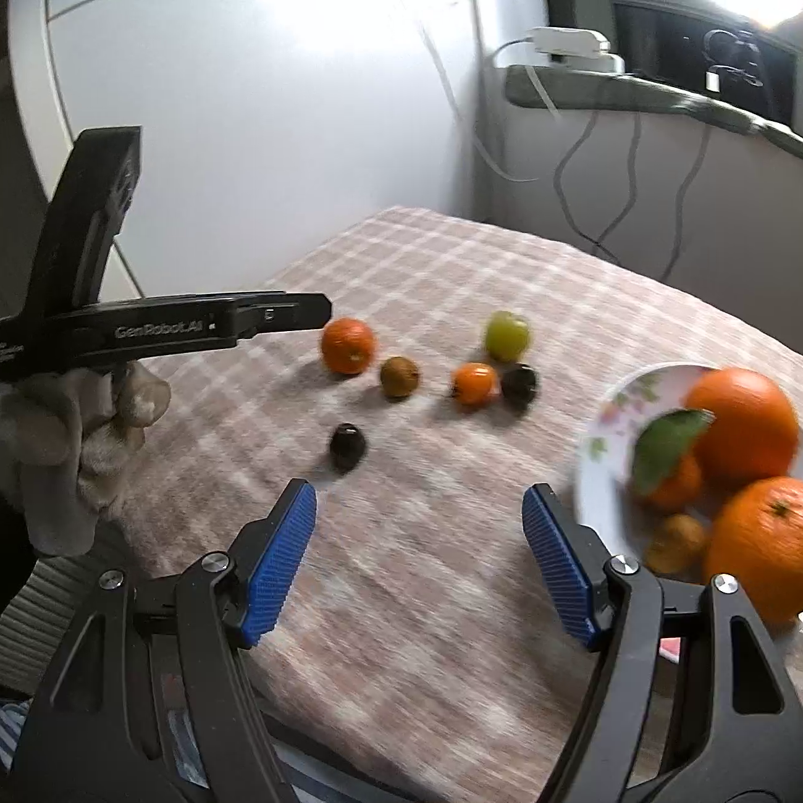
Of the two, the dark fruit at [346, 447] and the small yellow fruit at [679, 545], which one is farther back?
The dark fruit
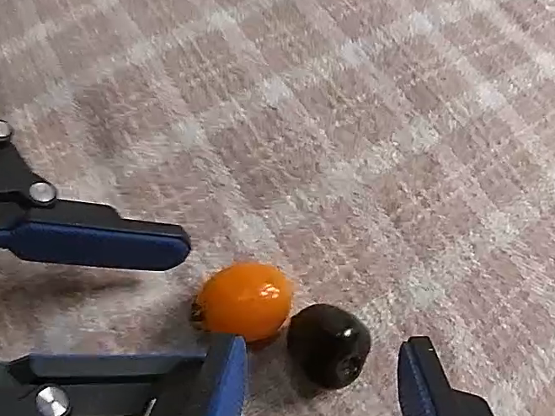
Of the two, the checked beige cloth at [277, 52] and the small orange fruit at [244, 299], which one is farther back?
The checked beige cloth
